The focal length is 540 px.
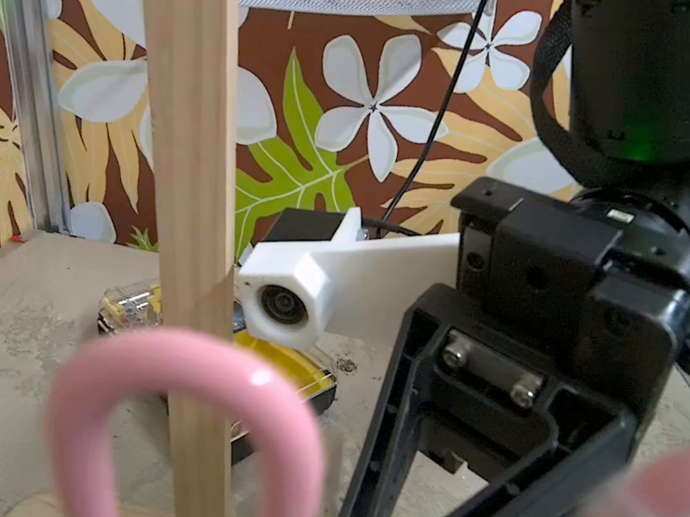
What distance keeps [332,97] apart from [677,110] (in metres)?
0.468

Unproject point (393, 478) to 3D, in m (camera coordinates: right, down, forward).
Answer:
(0.013, 0.055, 0.141)

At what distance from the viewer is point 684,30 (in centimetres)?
15.7

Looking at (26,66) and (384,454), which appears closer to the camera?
(384,454)

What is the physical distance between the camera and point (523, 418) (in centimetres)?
14.0

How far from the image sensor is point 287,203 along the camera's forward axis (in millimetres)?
661

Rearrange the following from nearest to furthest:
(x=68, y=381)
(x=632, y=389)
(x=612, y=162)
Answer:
1. (x=68, y=381)
2. (x=632, y=389)
3. (x=612, y=162)

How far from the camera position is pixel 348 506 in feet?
0.423

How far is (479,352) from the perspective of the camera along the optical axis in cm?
15.0

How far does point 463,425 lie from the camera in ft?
0.517

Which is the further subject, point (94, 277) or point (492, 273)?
point (94, 277)

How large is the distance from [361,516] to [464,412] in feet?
0.134

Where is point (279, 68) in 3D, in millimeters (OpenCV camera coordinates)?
(-71, -191, 598)

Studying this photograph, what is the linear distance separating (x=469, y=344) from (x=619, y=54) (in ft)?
0.310

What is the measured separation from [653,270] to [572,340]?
25 mm

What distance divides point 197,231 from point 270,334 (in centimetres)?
4.6

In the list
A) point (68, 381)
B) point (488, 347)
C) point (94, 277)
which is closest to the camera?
point (68, 381)

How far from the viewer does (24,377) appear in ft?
1.340

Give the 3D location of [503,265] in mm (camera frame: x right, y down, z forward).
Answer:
(43, 2, 149)

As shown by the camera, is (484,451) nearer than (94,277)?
Yes

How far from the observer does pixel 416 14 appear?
54.7 centimetres

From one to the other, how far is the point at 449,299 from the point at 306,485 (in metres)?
0.111

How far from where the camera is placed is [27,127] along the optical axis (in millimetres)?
629
